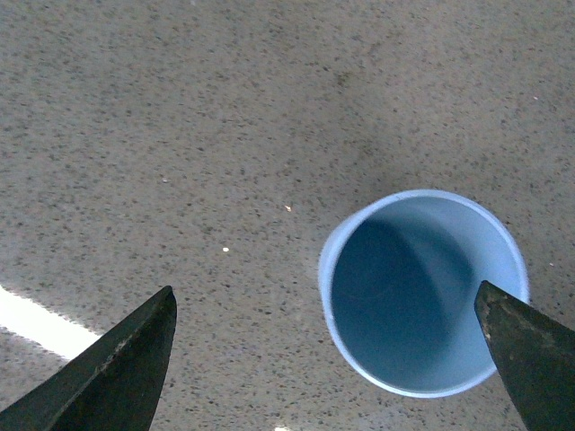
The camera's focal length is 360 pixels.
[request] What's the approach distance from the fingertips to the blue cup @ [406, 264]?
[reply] 4.4 inches or so.
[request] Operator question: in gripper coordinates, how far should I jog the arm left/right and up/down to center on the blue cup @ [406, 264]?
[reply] Move 2.7 inches right and 2.9 inches down.
